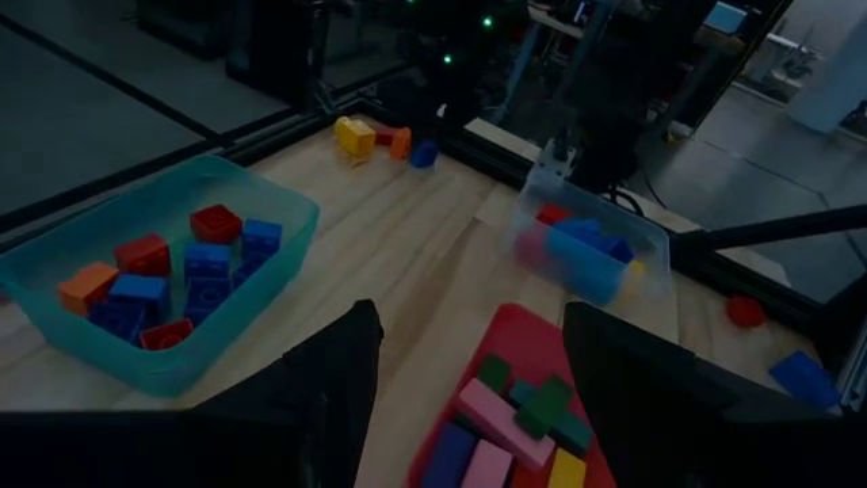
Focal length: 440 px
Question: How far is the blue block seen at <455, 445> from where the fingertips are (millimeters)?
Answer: 230 mm.

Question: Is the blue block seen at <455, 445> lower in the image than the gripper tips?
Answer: Yep.

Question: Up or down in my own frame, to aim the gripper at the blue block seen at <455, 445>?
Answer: Down.

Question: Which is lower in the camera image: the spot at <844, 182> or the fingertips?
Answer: The fingertips.

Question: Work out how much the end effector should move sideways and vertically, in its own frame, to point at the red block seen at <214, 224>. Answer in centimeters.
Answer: Left 20.8 cm, then down 5.7 cm.

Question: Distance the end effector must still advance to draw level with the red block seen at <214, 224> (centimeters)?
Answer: 27.4 cm.

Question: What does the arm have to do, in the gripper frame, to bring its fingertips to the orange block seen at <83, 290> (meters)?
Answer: Left 0.250 m, then down 0.072 m, then forward 0.169 m.

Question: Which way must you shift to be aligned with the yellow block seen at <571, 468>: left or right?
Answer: Right.

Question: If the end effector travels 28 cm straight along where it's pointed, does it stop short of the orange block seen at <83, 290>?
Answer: Nope.

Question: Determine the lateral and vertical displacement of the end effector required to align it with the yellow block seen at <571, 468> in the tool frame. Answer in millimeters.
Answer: Right 88 mm, then down 207 mm.

